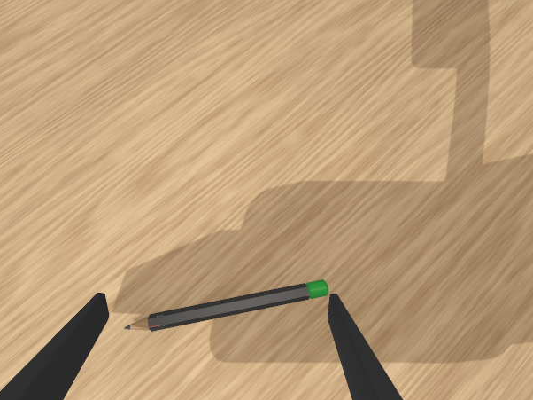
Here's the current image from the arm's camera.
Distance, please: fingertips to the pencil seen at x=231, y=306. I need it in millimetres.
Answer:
6
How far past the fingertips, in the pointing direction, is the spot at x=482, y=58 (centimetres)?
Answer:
9.0
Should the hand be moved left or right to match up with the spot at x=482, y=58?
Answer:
right
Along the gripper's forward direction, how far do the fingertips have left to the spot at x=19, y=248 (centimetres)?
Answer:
2.1
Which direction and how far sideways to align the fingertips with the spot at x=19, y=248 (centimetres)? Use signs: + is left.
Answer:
10.2
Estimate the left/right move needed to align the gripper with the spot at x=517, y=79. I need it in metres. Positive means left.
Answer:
-0.174
